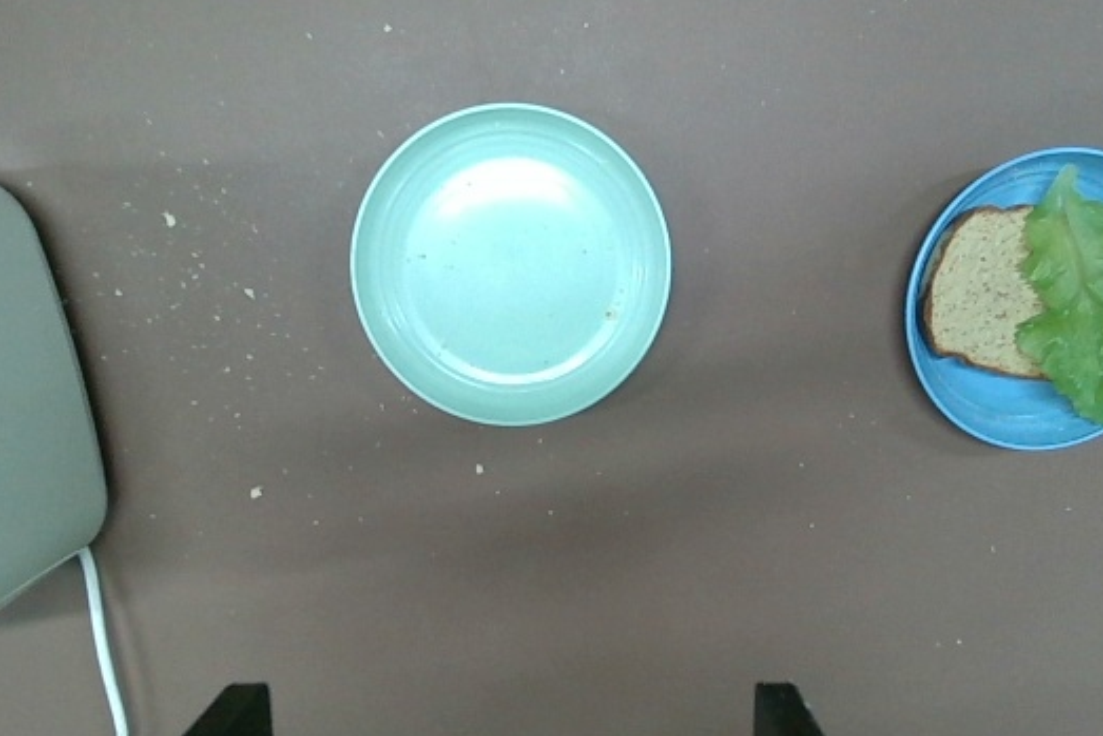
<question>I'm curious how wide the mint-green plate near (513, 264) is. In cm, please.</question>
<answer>19.9</answer>
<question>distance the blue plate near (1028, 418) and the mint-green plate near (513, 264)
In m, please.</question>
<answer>0.366</answer>
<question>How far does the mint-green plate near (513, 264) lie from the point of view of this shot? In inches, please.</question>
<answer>20.6</answer>
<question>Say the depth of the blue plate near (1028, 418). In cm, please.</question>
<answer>55.8</answer>
